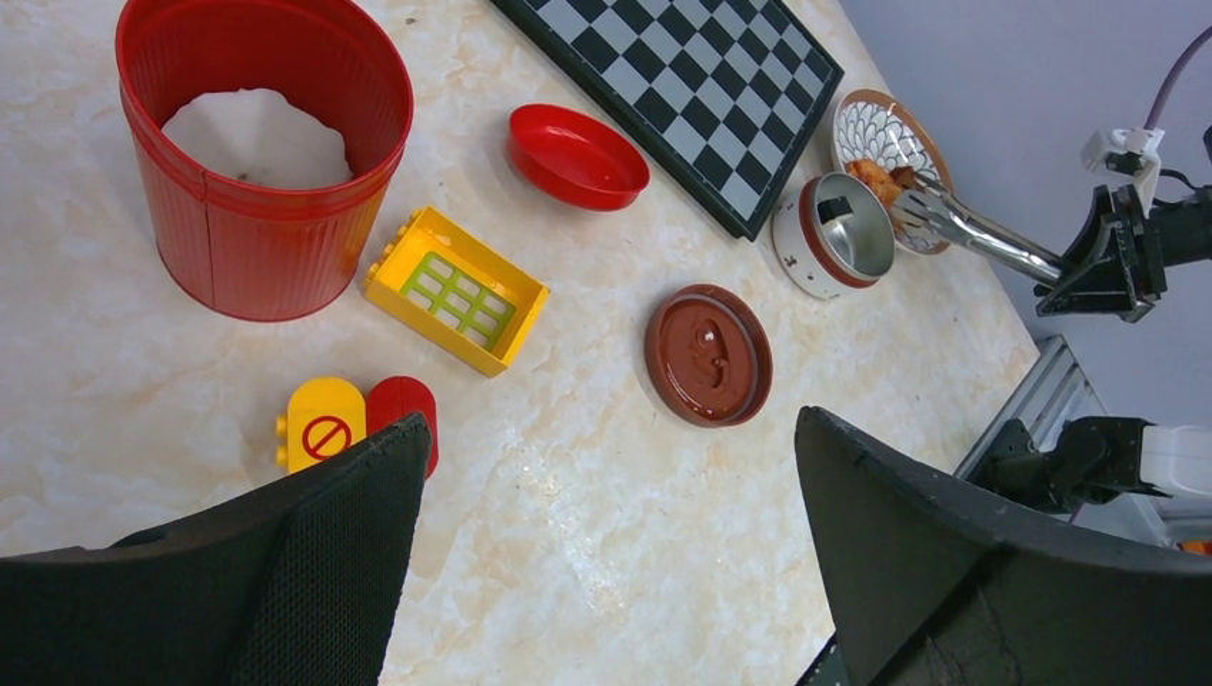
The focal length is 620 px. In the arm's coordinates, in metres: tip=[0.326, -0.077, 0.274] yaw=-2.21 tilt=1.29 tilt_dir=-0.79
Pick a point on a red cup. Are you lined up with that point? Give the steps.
Red cup: at (259, 243)
Spot straight below the gripper: (413, 521)
Gap right in the image: about -0.098 m
Gap up in the image: about 0.099 m
Image right, in the arm's axes = (cos(yaw), sin(yaw)) = (cos(-2.21), sin(-2.21)) = (-0.597, -0.803)
Image up, in the arm's axes = (-sin(yaw), cos(yaw)) = (0.803, -0.597)
Move = gap right * image right + gap up * image up = -0.098 * (-0.597, -0.803) + 0.099 * (0.803, -0.597) = (0.138, 0.020) m
Target = tip + move = (0.326, -0.077) + (0.138, 0.020) = (0.464, -0.057) m
Distance to move = sqrt(0.138^2 + 0.020^2) = 0.139 m
Lined up (within 0.02 m)? 0.139 >= 0.02, so no
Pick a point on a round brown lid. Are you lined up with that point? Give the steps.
Round brown lid: at (705, 339)
Spot straight below the gripper: (413, 521)
Gap right in the image: about 0.214 m
Gap up in the image: about 0.155 m
Image right, in the arm's axes = (cos(yaw), sin(yaw)) = (cos(-2.21), sin(-2.21)) = (-0.597, -0.803)
Image up, in the arm's axes = (-sin(yaw), cos(yaw)) = (0.803, -0.597)
Move = gap right * image right + gap up * image up = 0.214 * (-0.597, -0.803) + 0.155 * (0.803, -0.597) = (-0.003, -0.264) m
Target = tip + move = (0.326, -0.077) + (-0.003, -0.264) = (0.323, -0.341) m
Distance to move = sqrt((-0.003)^2 + (-0.264)^2) = 0.264 m
Lined up (within 0.02 m)? 0.264 >= 0.02, so no
